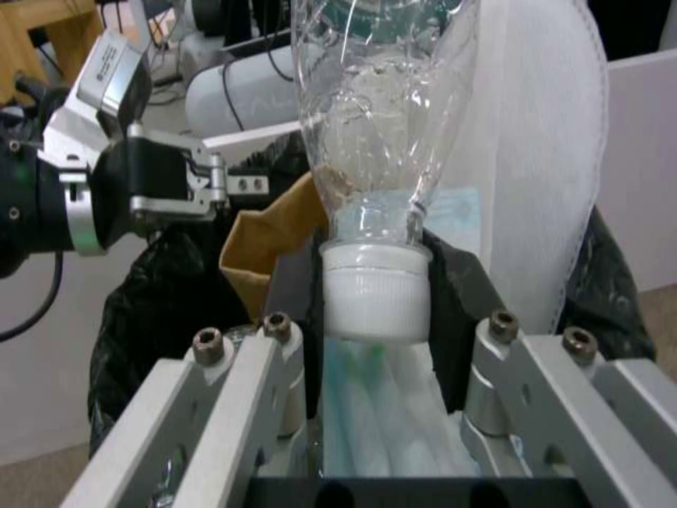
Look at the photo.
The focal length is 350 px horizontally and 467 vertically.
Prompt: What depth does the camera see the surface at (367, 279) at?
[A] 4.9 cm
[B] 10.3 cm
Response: B

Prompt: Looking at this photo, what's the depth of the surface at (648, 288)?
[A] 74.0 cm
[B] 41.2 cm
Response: A

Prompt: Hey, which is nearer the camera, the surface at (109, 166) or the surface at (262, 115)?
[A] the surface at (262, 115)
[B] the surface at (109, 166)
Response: B

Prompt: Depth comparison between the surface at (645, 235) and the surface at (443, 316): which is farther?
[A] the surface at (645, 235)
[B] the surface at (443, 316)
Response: A

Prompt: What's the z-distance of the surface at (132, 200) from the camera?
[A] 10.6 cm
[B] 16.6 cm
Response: B

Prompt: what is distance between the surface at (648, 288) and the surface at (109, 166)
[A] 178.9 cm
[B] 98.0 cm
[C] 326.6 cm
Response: B

